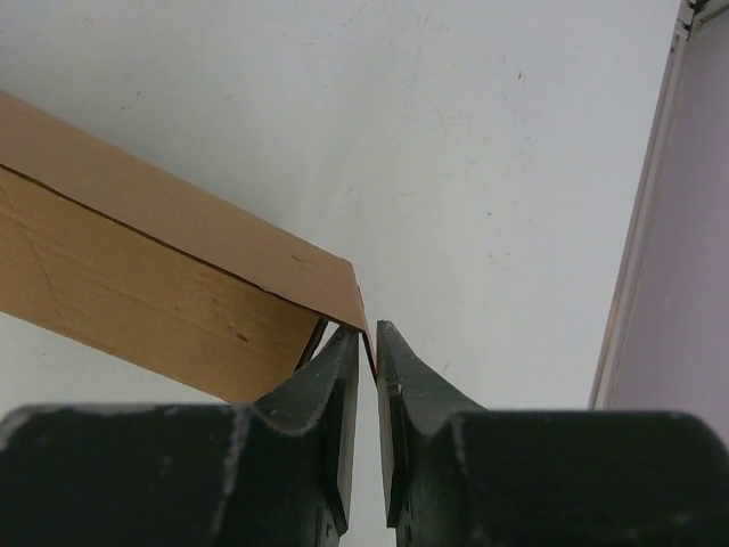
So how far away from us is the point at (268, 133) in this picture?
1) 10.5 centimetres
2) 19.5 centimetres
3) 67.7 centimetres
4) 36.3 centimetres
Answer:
4)
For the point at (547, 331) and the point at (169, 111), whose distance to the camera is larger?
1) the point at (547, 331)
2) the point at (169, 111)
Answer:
1)
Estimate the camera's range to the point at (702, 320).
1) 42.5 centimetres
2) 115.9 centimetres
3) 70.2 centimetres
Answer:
1)
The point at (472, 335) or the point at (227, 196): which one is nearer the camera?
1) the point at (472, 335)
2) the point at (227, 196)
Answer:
2)
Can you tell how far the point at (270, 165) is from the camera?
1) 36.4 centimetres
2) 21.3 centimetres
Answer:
1)
